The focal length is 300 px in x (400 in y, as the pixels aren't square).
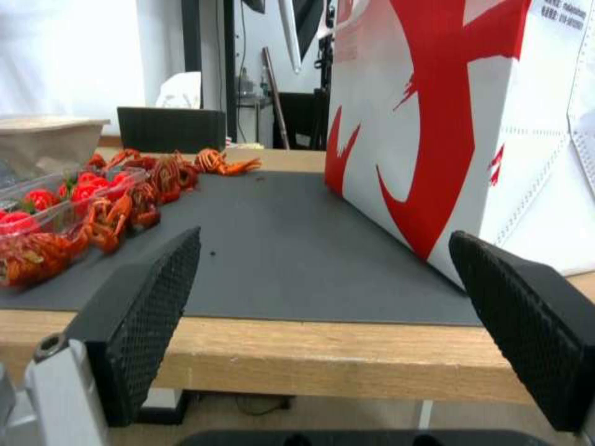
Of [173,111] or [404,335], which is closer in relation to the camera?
[404,335]

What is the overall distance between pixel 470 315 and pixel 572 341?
0.528 feet

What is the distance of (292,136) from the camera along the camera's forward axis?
288.1cm

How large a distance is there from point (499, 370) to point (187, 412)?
3.702ft

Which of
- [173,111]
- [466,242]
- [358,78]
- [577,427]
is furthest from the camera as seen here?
[173,111]

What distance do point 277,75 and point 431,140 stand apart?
8.901ft

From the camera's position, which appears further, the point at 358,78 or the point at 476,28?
the point at 358,78

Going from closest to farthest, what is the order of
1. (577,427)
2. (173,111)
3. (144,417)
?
(577,427)
(173,111)
(144,417)

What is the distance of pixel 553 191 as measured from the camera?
0.24 m

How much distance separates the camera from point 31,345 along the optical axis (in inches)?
7.30

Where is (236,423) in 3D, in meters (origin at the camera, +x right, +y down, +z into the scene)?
(-0.219, 0.531, 1.053)

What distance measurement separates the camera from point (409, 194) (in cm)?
28.9

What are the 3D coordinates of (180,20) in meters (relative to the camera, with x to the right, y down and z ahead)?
(-0.383, -0.492, 0.962)

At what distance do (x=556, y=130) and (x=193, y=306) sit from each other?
289 millimetres

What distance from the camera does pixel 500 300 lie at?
91mm

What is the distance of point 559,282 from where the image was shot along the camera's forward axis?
0.08 meters

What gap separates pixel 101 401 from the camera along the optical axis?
0.07m

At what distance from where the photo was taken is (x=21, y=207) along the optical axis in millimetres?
311

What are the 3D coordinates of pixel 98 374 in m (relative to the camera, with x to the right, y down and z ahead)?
(-0.047, 0.027, 0.070)

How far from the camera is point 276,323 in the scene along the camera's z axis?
20.4 cm

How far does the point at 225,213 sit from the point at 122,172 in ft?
0.50

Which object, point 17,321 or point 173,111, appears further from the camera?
point 173,111

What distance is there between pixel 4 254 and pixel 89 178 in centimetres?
18.1
